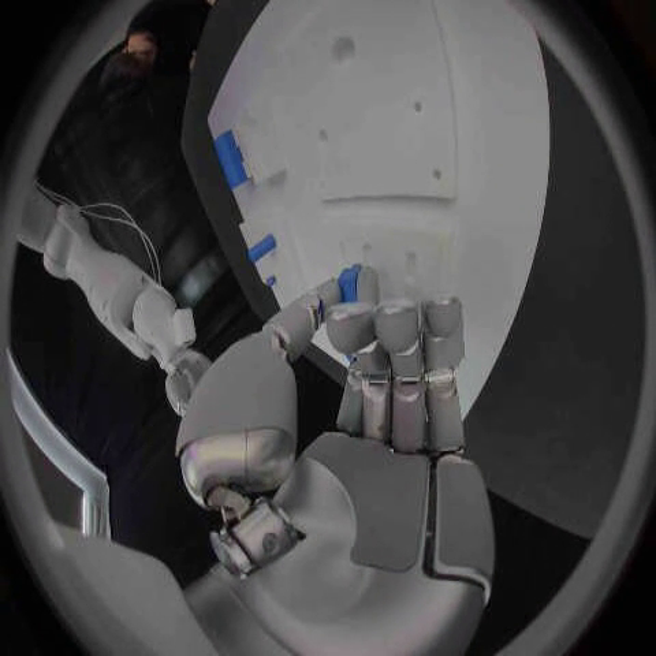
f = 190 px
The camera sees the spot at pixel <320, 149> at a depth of 11.8 cm.
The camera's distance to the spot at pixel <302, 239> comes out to 20.9 cm.
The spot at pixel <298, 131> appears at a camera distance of 12.3 cm.
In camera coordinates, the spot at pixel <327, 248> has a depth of 18.4 cm.
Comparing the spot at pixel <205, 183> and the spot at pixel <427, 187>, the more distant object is the spot at pixel <205, 183>.
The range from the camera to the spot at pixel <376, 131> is 8.6 cm.
